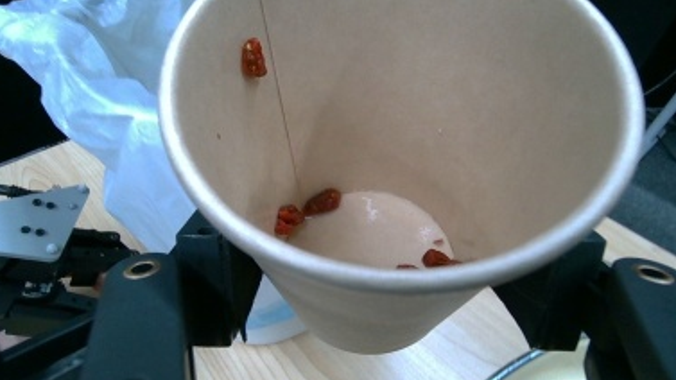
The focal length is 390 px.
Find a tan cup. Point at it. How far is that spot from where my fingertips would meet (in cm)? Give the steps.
Where the fingertips would meet: at (370, 214), depth ≈ 11.2 cm
Tan cup: at (409, 149), depth ≈ 12.8 cm
Ahead = object depth - fingertip depth = 12.8 - 11.2 = 1.6 cm
Right of the fingertips ≈ 1.4 cm
Down from the fingertips ≈ -2.0 cm
Total distance = sqrt(ahead^2 + right^2 + down^2) = sqrt(1.6^2 + 1.4^2 + (-2.0)^2) = 2.9 cm
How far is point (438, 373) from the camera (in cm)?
31.2
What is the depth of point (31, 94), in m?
1.245
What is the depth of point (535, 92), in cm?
7.9
